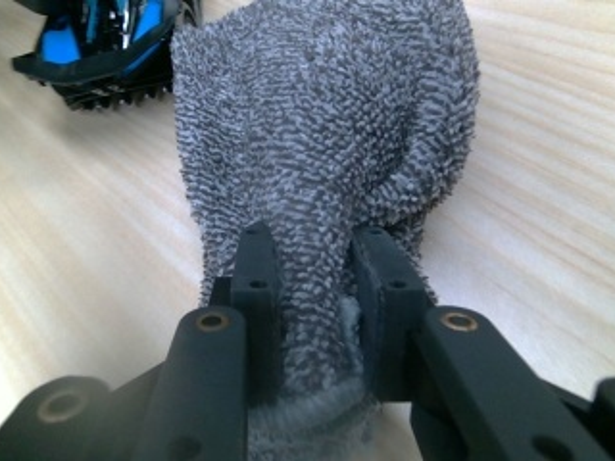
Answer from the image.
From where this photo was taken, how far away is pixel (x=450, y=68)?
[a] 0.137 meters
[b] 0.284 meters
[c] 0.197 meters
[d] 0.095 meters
[d] 0.095 meters
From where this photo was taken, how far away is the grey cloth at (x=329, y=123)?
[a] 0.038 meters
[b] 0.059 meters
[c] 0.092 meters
[c] 0.092 meters
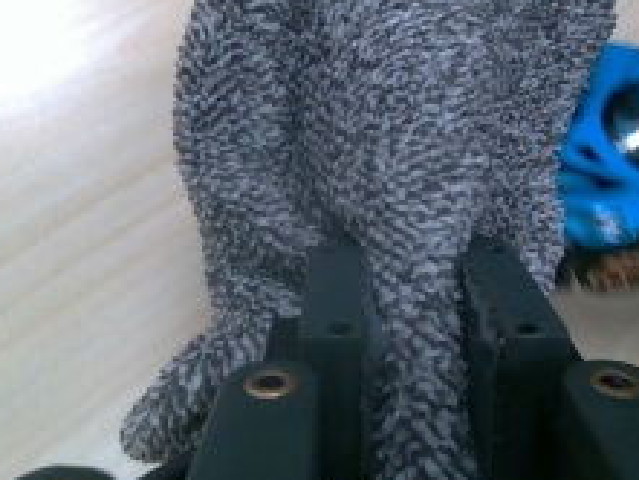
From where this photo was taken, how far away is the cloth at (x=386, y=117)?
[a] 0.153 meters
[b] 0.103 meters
[b] 0.103 meters
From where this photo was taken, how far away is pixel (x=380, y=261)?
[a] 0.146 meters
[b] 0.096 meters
[b] 0.096 meters
